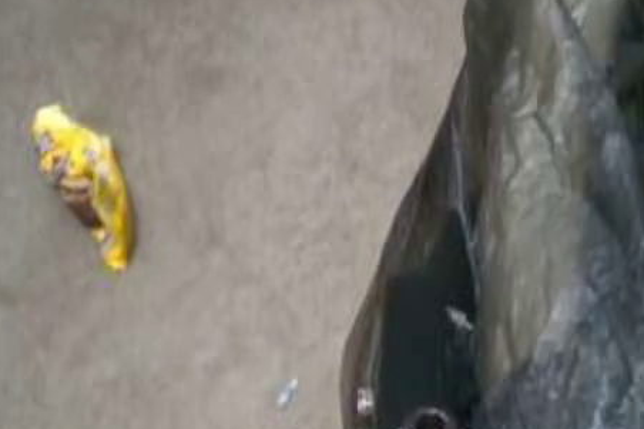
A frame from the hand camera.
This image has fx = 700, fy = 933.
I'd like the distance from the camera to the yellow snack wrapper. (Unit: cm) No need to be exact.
~74 centimetres

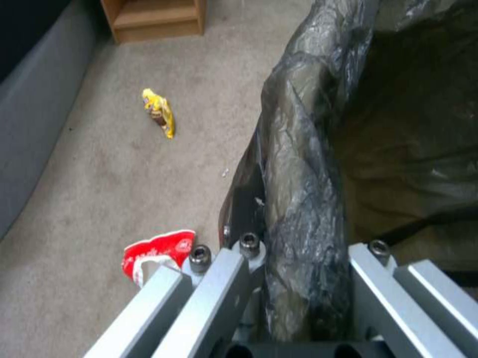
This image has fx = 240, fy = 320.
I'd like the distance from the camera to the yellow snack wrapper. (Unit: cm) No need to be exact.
~81 centimetres

